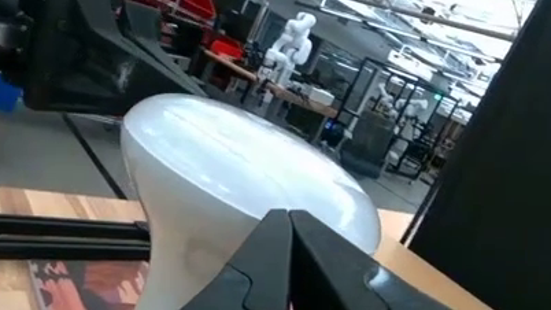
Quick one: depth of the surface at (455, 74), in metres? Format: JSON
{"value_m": 5.247}

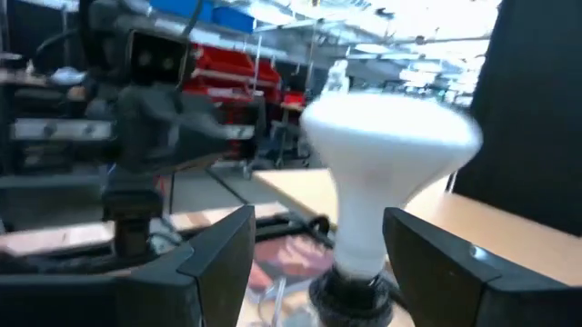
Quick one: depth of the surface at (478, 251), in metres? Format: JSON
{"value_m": 0.070}

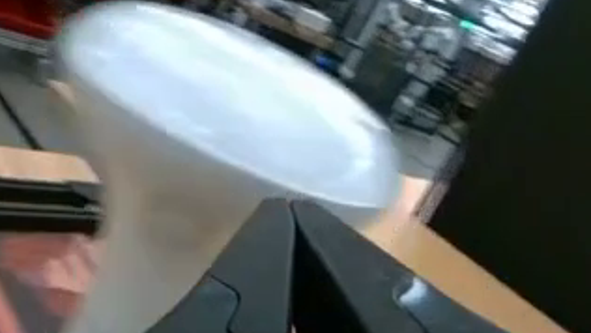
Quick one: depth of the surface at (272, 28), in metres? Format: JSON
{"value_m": 3.491}

